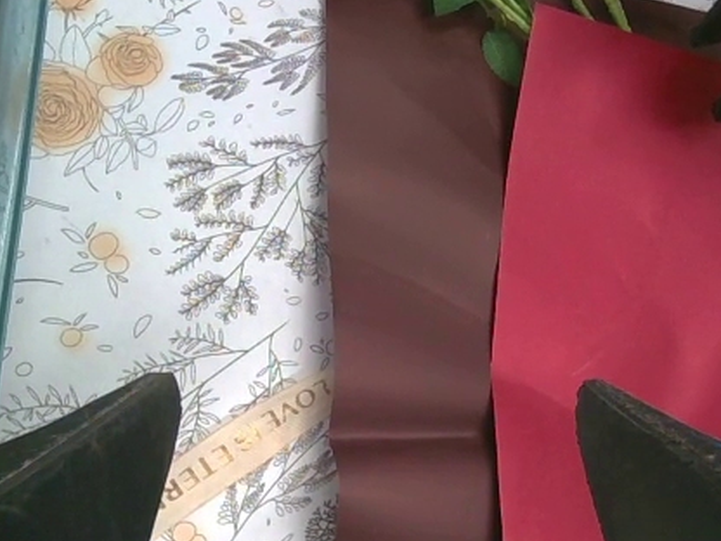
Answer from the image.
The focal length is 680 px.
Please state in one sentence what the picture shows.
The picture shows sheets of coloured wrapping material and some green stems on a surface with a botanical print, with the dark fingers of a gripper in the foreground.
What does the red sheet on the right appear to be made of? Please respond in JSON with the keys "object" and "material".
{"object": "red sheet", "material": "paper or a paper-like wrapping material"}
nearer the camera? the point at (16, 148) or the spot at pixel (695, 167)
Closer: the point at (16, 148)
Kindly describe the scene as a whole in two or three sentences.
A white surface printed with line-drawn plants and orange flowers is partly covered by a dark brown sheet, with a red sheet lying to its right. Green stems and leaves are visible at the top, a tan ribbon with lettering lies at the lower left, and a clear, glass-like edge runs along the left side. Two dark gripper fingers extend into view from the lower corners.
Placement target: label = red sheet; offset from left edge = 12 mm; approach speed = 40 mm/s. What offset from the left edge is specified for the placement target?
12 mm
